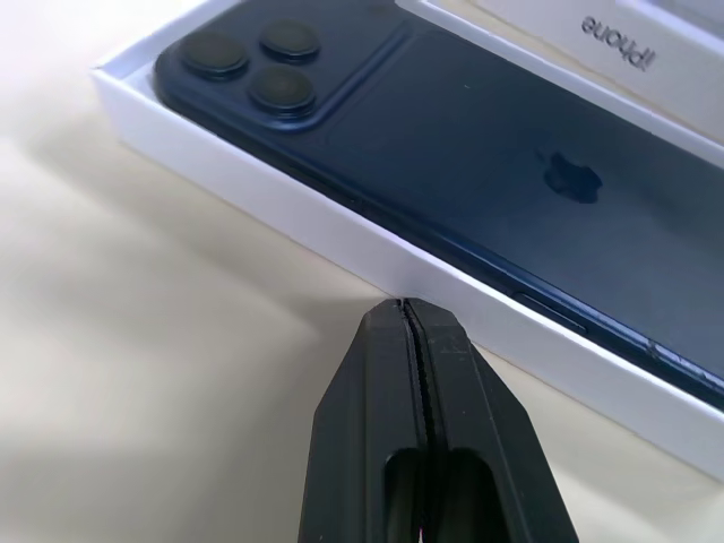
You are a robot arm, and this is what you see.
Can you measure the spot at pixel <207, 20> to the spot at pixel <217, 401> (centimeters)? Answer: I'd say 8.9 cm.
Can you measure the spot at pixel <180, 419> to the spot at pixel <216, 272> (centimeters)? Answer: I'd say 3.3 cm.
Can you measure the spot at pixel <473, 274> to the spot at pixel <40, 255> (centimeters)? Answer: I'd say 9.0 cm.
